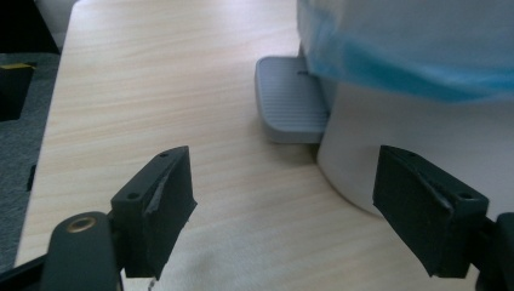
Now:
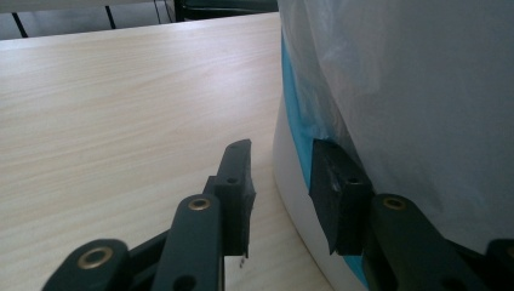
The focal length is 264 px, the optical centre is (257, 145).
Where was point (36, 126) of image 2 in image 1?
[173, 68]
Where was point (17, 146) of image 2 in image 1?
[160, 83]
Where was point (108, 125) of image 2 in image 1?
[235, 72]
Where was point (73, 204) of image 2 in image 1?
[218, 137]
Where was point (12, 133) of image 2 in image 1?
[155, 72]
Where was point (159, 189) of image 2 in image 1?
hidden
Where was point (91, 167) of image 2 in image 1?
[227, 108]
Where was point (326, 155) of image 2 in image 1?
on the gripper
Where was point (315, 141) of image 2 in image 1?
on the gripper
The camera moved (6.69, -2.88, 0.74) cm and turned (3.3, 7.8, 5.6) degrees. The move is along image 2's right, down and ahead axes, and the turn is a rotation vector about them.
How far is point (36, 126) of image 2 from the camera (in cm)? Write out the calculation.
In image 1: (173, 68)
Lens distortion: small
With the camera's turn undone = (173, 68) rotated by (-3.3, -7.8, -5.6) degrees = (126, 91)
Disparity in x = 126 - 36 = 90 px
Pixels from centre = 126 - 257 = -131 px
Depth = (focal length · move right - pixels from centre · move ahead) / disparity = (264 · 6.69 - (-131) · 0.74) / 90 = (1766.16 - (-96.94)) / 90 = 1863.1 / 90 = 20.7 cm
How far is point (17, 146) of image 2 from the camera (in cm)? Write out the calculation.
In image 1: (160, 83)
Lens distortion: small
With the camera's turn undone = (160, 83) rotated by (-3.3, -7.8, -5.6) degrees = (113, 107)
Disparity in x = 113 - 17 = 96 px
Pixels from centre = 113 - 257 = -144 px
Depth = (focal length · move right - pixels from centre · move ahead) / disparity = (264 · 6.69 - (-144) · 0.74) / 96 = (1766.16 - (-106.56)) / 96 = 1872.72 / 96 = 19.5 cm
